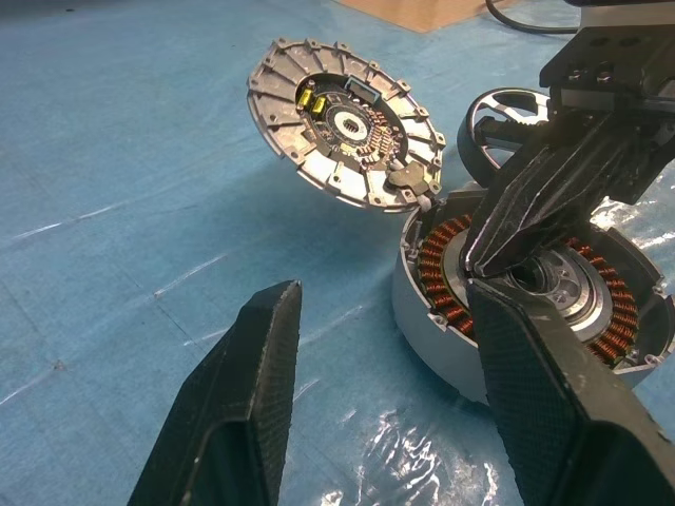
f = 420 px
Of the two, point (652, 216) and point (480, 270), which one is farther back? Point (652, 216).
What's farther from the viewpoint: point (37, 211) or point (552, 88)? Point (37, 211).
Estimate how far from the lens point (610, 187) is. 15.0 cm.
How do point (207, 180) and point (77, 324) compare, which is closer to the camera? Point (77, 324).
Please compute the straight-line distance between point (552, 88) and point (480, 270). 7.5 cm.
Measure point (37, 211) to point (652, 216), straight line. 32.7 cm.
